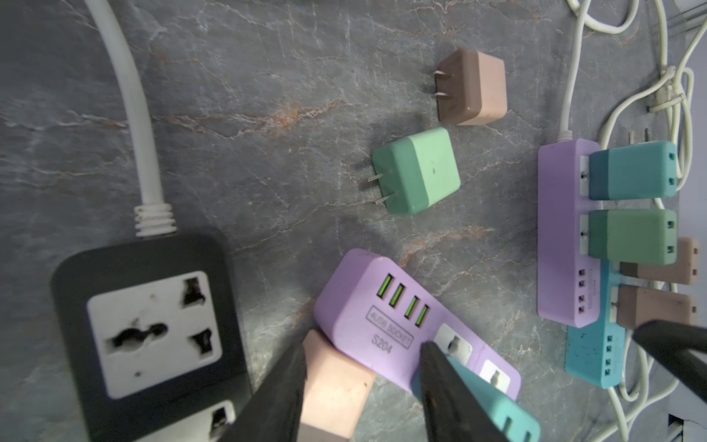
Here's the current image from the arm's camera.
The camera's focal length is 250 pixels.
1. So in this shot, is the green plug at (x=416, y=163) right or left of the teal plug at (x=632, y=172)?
left
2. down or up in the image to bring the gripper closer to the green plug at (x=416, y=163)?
up
